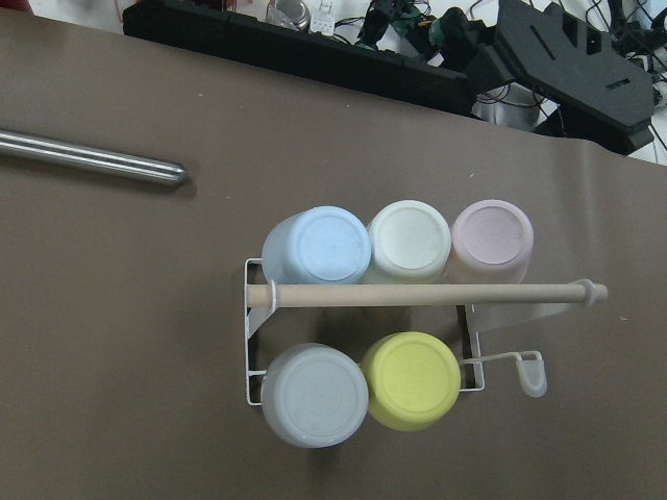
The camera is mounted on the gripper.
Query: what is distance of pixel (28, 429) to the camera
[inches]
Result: 15 in
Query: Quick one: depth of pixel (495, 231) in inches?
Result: 14 in
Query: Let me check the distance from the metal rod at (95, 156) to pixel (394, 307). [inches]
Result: 12 in
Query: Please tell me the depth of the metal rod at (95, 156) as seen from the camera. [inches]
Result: 17 in
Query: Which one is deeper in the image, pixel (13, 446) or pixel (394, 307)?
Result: pixel (394, 307)
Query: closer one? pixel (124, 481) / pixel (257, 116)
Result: pixel (124, 481)
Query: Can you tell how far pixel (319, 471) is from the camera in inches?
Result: 17 in
